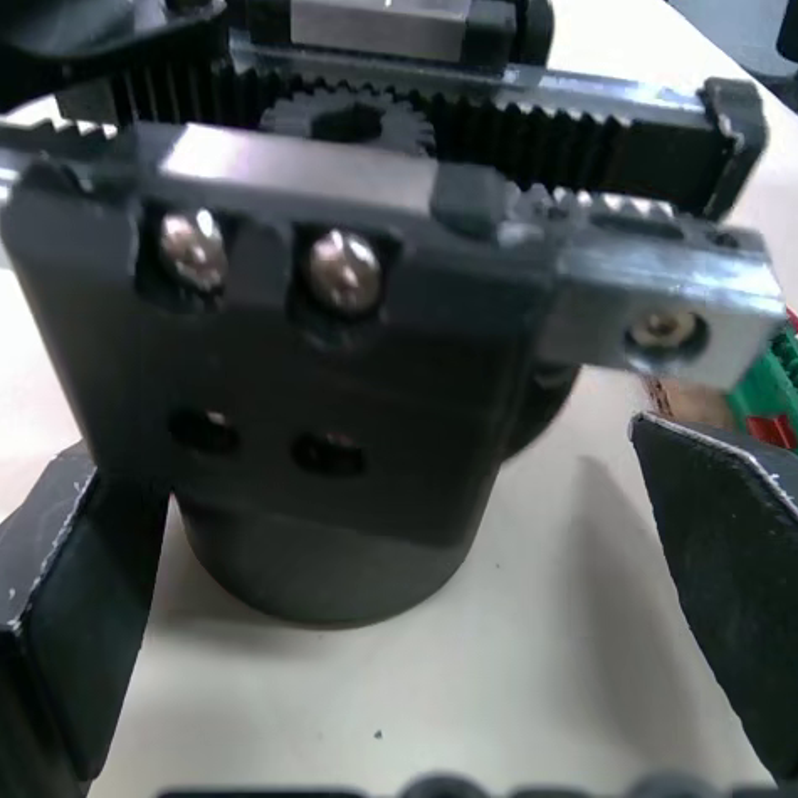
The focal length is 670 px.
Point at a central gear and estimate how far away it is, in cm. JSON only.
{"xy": [335, 116], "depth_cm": 5.7}
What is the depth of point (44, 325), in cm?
5.1
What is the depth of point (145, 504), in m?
0.08
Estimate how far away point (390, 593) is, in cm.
8.5
